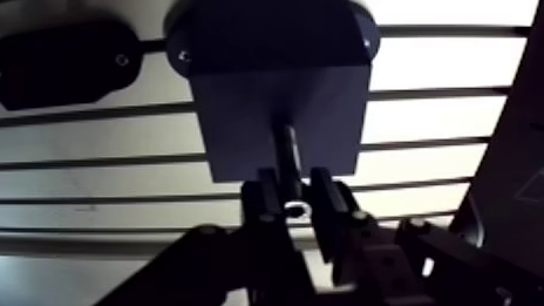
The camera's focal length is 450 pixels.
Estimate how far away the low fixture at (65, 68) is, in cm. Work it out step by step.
True size ≈ 4.6 cm
Edges: (58, 27), (71, 104)
Size in pixels = sqrt((71 - 58)^2 + (104 - 27)^2) = 78 px
Distance from the camera = focal length * true size / size in pixels = 450 * 4.6 / 78 = 26.5 cm
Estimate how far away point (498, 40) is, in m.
0.234
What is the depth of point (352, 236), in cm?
12.7
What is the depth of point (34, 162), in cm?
34.8
